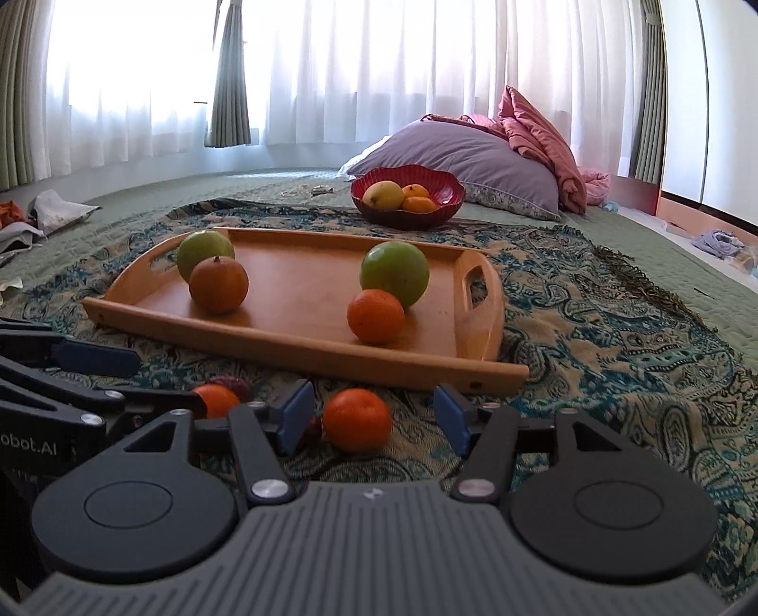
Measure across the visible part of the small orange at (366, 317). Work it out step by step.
Physical span ≈ 4.1 cm
Opposite edges: (346, 317), (405, 317)
Span in the image = 405 − 346 = 59 px
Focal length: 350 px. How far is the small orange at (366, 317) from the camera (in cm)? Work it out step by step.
Depth = focal length × physical span ÷ span in the image = 350 × 4.1 ÷ 59 = 24.3 cm
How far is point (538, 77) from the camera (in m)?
1.318
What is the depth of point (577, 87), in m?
1.262
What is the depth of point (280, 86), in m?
1.569
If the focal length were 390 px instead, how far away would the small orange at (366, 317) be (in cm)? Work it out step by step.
Depth = focal length × physical span ÷ span in the image = 390 × 4.1 ÷ 59 = 27.1 cm
